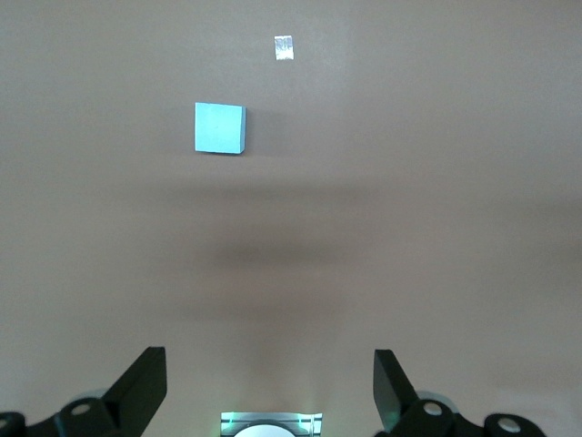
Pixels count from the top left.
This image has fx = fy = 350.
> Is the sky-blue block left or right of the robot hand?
left
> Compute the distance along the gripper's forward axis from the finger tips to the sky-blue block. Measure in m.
0.311 m
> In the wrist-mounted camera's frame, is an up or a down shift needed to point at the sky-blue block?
up
